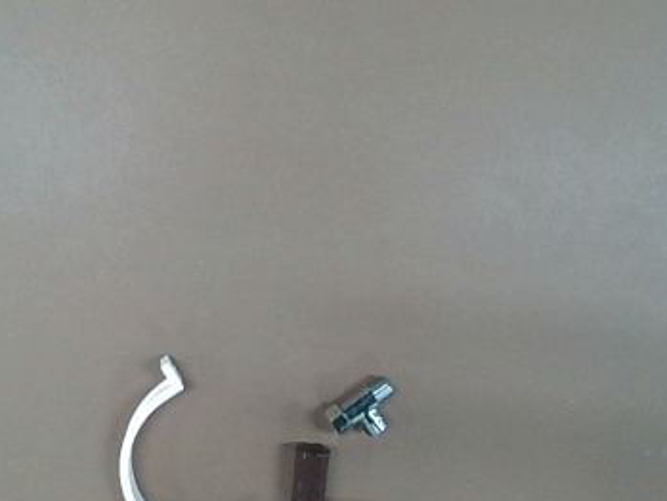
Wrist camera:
1. Guess how far the spot at <295, 383> is from the lens.
The camera is separated from the spot at <295, 383> by 623mm.
2. Estimate how far from the lens the spot at <29, 438> is.
Looking through the camera, the spot at <29, 438> is about 586mm away.
3. What's the camera's distance to the spot at <90, 287>?
The photo places the spot at <90, 287> at a depth of 588mm.
4. What distance separates the spot at <486, 383> from the camera?
Seen from the camera, the spot at <486, 383> lies at a depth of 652mm.
5. is the spot at <585, 257> further away than 2000mm from cam
Yes or no?
No
6. Tell me the distance from the viewpoint to the spot at <516, 4>.
The camera depth at the spot at <516, 4> is 636mm.
7. What is the direct line distance between the spot at <29, 438> and the spot at <585, 257>?
Going straight from the spot at <29, 438> to the spot at <585, 257> covers 495mm.
8. the depth at the spot at <562, 37>?
The estimated depth of the spot at <562, 37> from the camera is 645mm.
